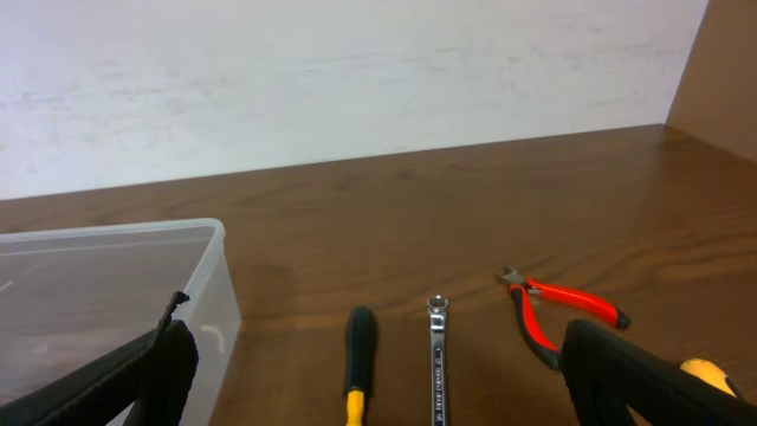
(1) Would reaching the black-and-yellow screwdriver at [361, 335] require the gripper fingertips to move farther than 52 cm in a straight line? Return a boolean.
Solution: False
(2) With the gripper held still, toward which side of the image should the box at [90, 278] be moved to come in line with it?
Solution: Right.
